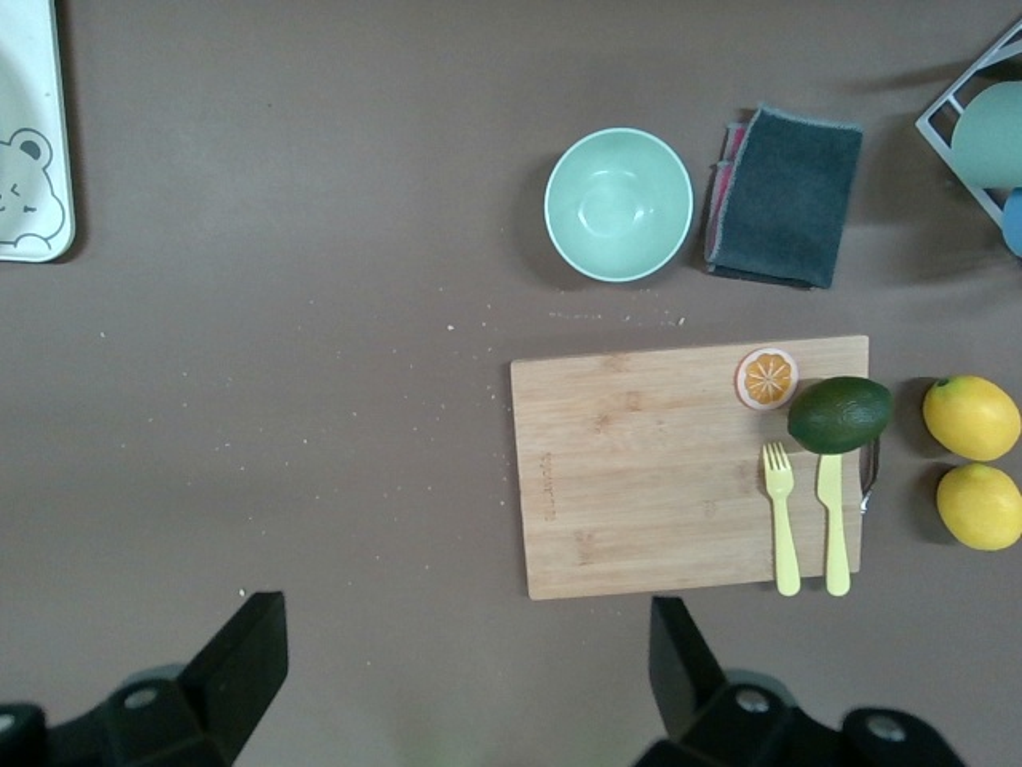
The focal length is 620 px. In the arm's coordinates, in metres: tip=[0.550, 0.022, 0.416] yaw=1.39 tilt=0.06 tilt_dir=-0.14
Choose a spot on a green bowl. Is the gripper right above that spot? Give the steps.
Green bowl: pixel (618, 187)
Spot straight below the gripper: (497, 373)
Error right in the picture ≈ 0.106 m
Error up in the picture ≈ 0.164 m
Picture right, in the arm's axes = (cos(yaw), sin(yaw)) = (cos(1.39), sin(1.39)) = (0.180, 0.984)
Picture up, in the arm's axes = (-sin(yaw), cos(yaw)) = (-0.984, 0.180)
Move = error right × picture right + error up × picture up = 0.106 × (0.180, 0.984) + 0.164 × (-0.984, 0.180) = (-0.142, 0.134) m
New position = tip + move = (0.550, 0.022) + (-0.142, 0.134) = (0.408, 0.156) m
Length of the move = √((-0.142)² + 0.134²) = 0.195 m
Lined up (within 0.02 m)? 0.195 ≥ 0.02, so no
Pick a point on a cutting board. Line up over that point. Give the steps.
Cutting board: pixel (641, 464)
Spot straight below the gripper: (497, 373)
Error right in the picture ≈ 0.132 m
Error up in the picture ≈ -0.085 m
Picture right, in the arm's axes = (cos(yaw), sin(yaw)) = (cos(1.39), sin(1.39)) = (0.180, 0.984)
Picture up, in the arm's axes = (-sin(yaw), cos(yaw)) = (-0.984, 0.180)
Move = error right × picture right + error up × picture up = 0.132 × (0.180, 0.984) + (-0.085) × (-0.984, 0.180) = (0.107, 0.115) m
New position = tip + move = (0.550, 0.022) + (0.107, 0.115) = (0.657, 0.137) m
Length of the move = √(0.107² + 0.115²) = 0.157 m
Lined up to begin with (within 0.02 m)? 0.157 ≥ 0.02, so no
